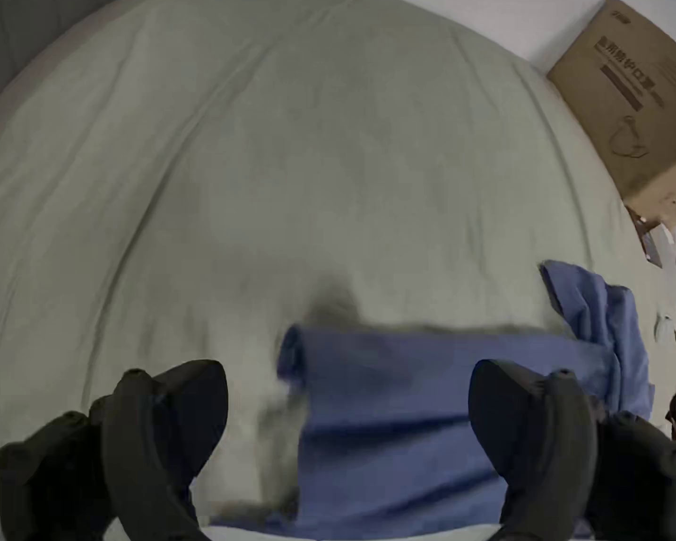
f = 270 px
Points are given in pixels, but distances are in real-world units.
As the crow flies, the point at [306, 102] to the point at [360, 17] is 13.1 in.
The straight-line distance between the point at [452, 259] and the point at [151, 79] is 13.9 in.
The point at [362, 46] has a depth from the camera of 11.6 in.
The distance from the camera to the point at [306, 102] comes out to 8.8 in.
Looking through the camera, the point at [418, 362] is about 5.8 in away.
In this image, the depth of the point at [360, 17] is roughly 13.6 in.
